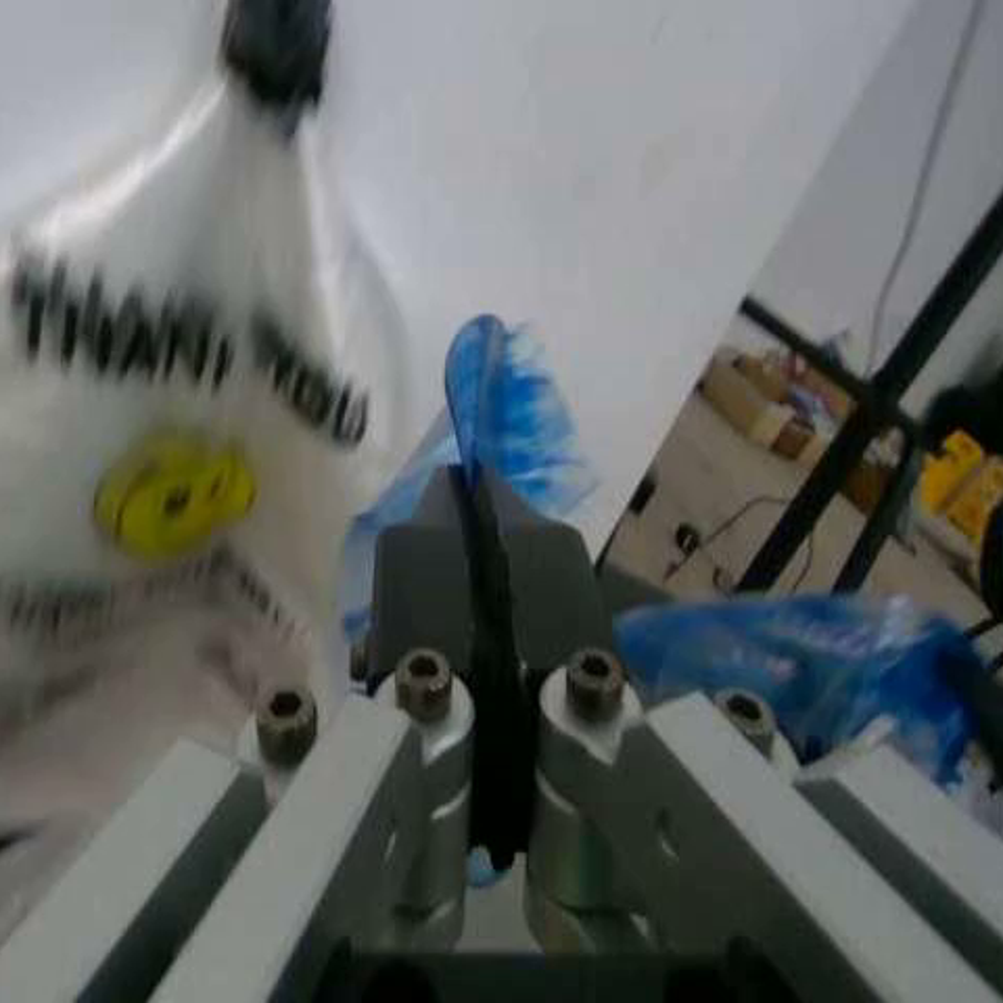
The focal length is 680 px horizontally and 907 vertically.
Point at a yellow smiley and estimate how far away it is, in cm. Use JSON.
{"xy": [176, 490], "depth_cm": 41.6}
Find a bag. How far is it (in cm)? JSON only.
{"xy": [149, 398], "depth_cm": 38.1}
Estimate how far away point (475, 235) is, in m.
0.474
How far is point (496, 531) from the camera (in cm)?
11.7
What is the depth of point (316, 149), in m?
0.383
